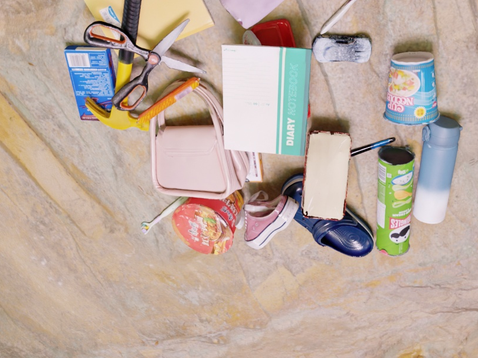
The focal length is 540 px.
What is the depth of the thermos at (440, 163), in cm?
103.9
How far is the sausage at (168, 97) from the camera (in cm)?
102.7
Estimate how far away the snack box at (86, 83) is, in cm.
107.6
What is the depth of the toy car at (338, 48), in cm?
95.5
